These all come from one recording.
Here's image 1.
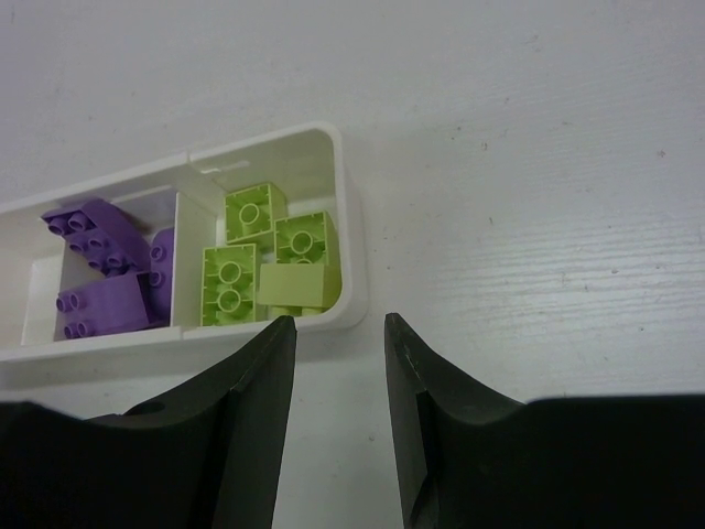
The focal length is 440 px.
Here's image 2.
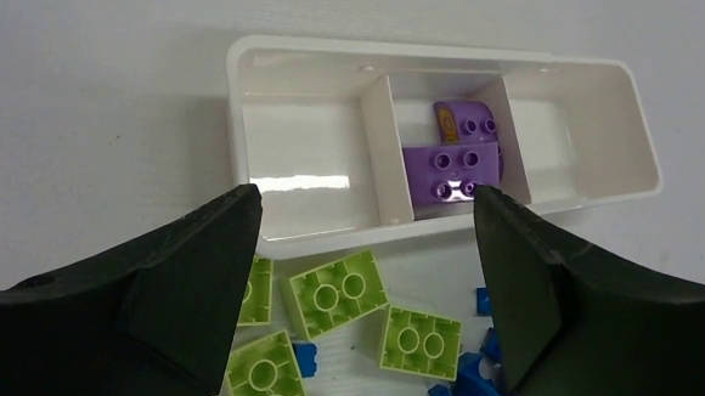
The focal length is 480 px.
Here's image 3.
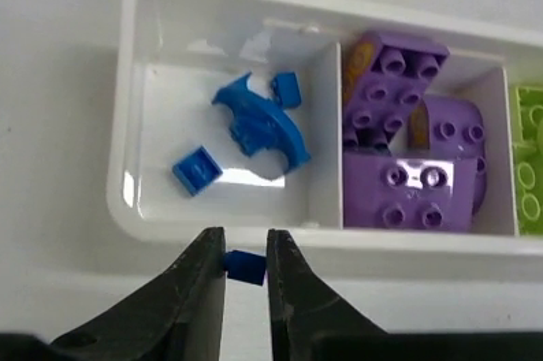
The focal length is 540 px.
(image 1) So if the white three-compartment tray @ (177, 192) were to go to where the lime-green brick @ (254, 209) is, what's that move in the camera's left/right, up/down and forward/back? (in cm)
4 centimeters to the right, 1 centimeter down and 0 centimeters forward
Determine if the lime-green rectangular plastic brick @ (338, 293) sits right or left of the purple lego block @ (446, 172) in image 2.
left
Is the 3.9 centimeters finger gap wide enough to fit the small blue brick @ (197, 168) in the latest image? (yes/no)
yes
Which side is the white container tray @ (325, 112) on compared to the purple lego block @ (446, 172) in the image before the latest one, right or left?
left
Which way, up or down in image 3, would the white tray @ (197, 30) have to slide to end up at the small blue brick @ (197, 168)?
down
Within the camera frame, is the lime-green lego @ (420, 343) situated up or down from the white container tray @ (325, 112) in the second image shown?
down
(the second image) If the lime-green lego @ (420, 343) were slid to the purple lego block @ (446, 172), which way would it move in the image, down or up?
up
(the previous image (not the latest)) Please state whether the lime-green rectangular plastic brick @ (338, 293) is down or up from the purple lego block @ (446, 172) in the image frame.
down
